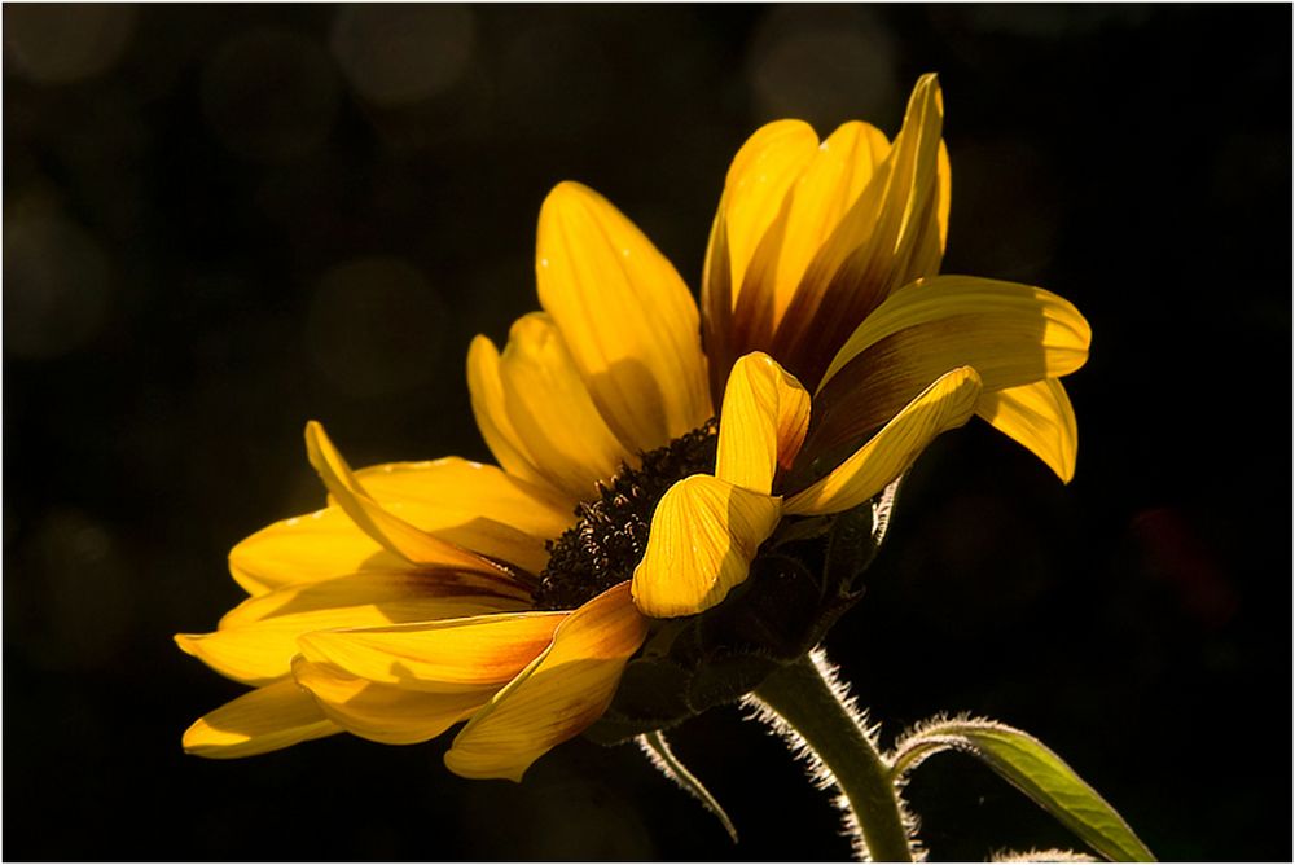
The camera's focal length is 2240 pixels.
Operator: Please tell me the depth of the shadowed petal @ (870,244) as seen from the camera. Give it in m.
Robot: The shadowed petal @ (870,244) sits about 0.28 m away.
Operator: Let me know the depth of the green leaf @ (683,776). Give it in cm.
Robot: Approximately 27 cm.
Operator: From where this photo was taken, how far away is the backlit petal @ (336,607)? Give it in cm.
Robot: Roughly 29 cm.
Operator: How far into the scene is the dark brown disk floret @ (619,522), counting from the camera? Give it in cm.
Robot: About 30 cm.
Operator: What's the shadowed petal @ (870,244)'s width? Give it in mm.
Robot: Around 13 mm across.
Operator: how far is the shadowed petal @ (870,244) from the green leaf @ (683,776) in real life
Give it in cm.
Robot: I'd say 7 cm.
